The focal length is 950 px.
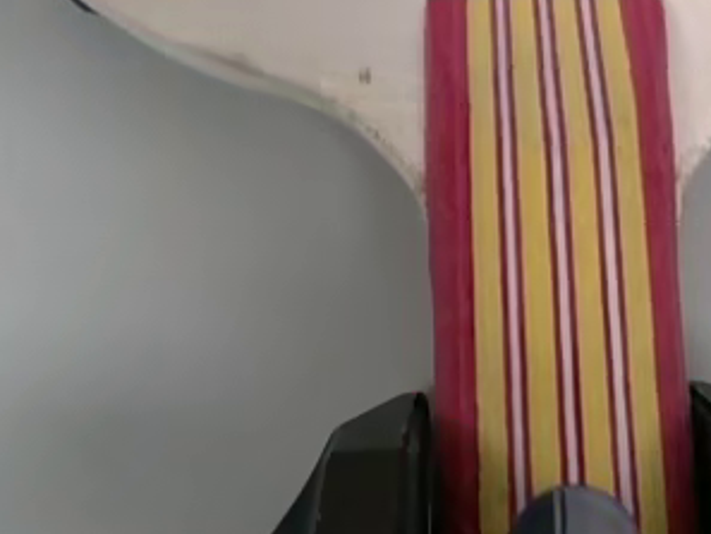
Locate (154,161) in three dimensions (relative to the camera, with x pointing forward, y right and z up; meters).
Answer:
(0.120, -0.024, 0.013)

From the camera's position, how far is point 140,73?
0.12m

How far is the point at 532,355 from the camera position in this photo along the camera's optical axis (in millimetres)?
82

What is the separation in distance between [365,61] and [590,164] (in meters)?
0.03

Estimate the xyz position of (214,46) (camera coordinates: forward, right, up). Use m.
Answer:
(0.104, -0.015, 0.023)

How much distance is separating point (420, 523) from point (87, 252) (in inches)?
2.48

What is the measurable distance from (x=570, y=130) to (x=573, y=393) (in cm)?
2.7

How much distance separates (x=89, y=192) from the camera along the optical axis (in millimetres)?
120

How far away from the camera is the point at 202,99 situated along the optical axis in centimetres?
12.2

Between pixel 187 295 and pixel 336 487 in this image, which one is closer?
pixel 336 487

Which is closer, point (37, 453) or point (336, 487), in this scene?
point (336, 487)

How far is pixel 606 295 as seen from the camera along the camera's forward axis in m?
0.08

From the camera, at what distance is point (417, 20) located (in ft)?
0.33

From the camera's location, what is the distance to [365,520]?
0.223 feet

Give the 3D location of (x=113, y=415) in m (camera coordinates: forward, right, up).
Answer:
(0.110, -0.027, -0.017)

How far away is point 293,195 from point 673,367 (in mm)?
53

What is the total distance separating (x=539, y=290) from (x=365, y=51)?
33 millimetres

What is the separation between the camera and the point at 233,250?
0.376 feet

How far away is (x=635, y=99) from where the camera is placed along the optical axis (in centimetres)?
9.2
